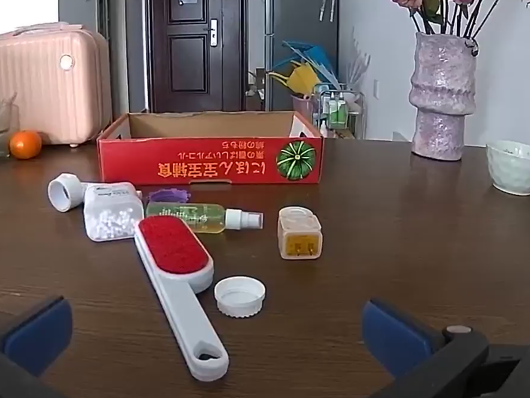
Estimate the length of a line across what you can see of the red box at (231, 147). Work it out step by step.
Physical size ~ 32.5 cm
Edges: (98, 149), (322, 146)
Size in the image = sqrt((322 - 98)**2 + (149 - 146)**2) = 224 px
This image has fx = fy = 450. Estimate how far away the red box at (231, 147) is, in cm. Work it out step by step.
Distance from the camera = focal length * physical size / size in the image = 450 * 32.5 / 224 = 65.3 cm
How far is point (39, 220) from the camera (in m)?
0.536
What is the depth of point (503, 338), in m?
0.298
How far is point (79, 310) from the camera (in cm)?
35.8
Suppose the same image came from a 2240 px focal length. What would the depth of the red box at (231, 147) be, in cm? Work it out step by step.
Distance from the camera = focal length * physical size / size in the image = 2240 * 32.5 / 224 = 325.0 cm
